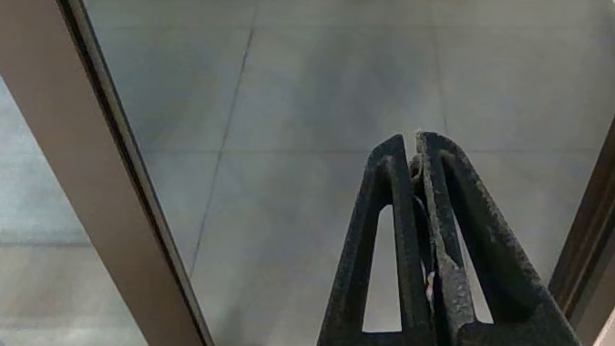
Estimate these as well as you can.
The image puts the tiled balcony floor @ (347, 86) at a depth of 170 centimetres.
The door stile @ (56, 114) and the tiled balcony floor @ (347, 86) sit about 118 centimetres from each other.
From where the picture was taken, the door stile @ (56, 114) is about 59 centimetres away.
